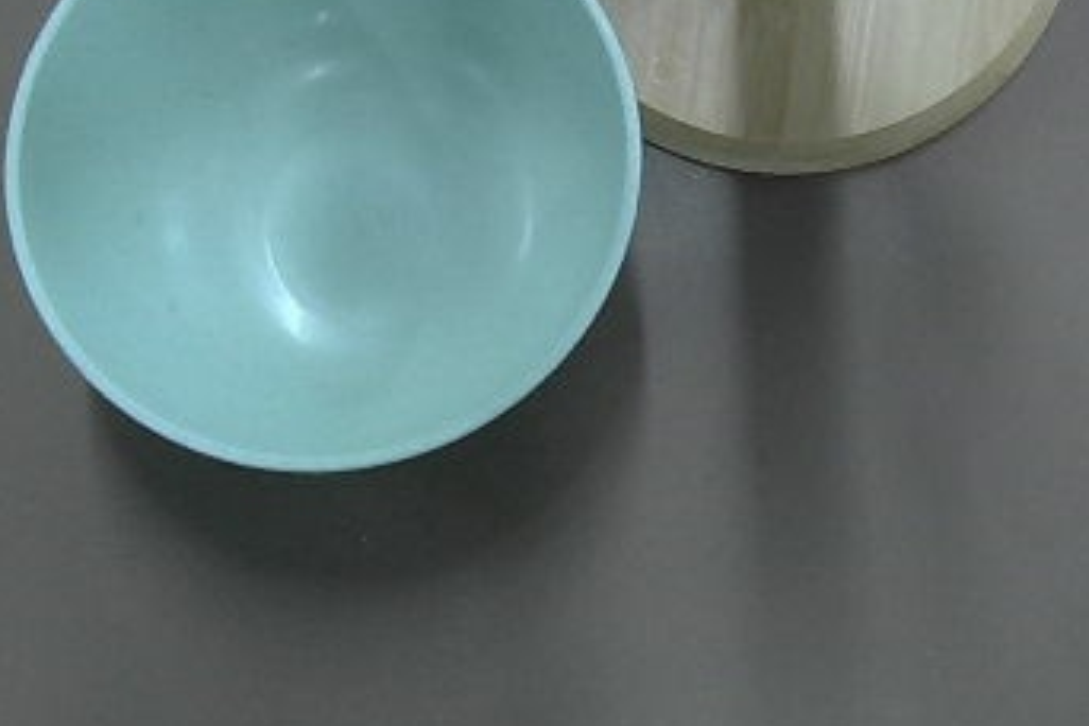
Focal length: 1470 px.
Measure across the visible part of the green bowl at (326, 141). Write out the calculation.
Physical size ≈ 13.4 cm
Opposite edges: (7, 165), (638, 165)
Size in pixels = 638 - 7 = 631 px
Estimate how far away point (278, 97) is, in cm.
35.7
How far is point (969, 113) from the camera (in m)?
0.374
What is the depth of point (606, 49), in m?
0.317
